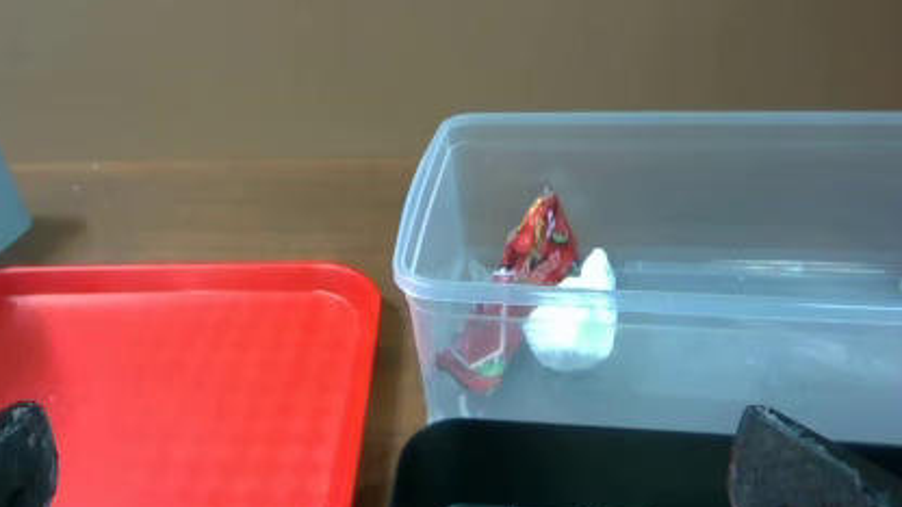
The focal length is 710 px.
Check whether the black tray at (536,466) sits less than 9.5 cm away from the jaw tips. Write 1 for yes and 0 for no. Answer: 0
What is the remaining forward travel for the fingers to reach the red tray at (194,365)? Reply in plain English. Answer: Measured along the approach axis, the fingertips are short of the red tray at (194,365) by 24.3 cm.
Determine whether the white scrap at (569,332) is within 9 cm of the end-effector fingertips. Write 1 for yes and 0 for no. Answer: 0
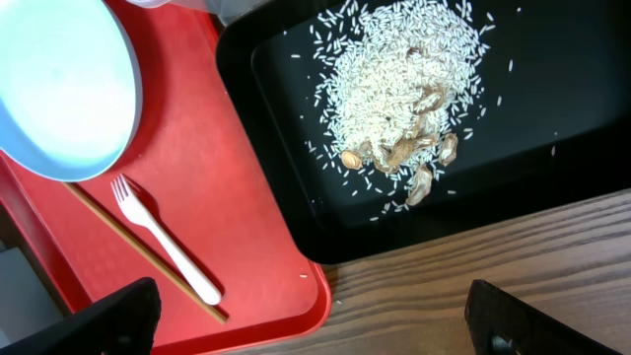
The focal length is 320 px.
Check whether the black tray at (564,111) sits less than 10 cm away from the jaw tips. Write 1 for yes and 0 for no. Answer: 0
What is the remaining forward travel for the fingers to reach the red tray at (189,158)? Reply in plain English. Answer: Measured along the approach axis, the fingertips are short of the red tray at (189,158) by 19.5 cm.
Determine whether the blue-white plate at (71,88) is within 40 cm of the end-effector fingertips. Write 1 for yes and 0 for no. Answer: 1
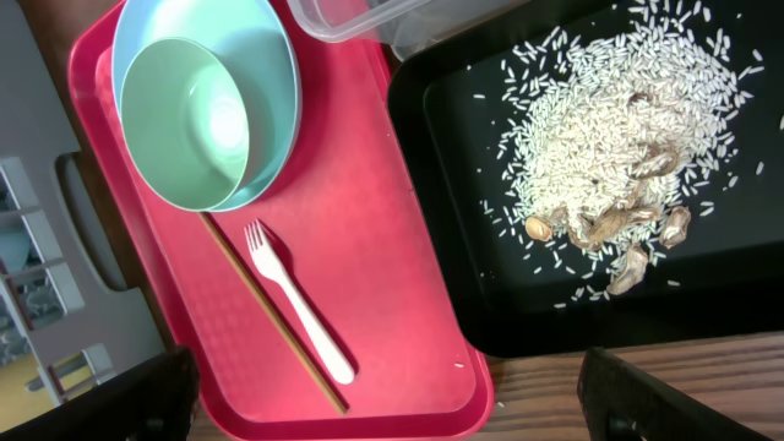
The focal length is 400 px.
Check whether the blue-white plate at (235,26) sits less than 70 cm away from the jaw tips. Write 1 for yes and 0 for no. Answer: 1
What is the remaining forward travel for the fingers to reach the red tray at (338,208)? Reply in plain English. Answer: Measured along the approach axis, the fingertips are short of the red tray at (338,208) by 20.7 cm.
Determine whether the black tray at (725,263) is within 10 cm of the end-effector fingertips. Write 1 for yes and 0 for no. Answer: 0
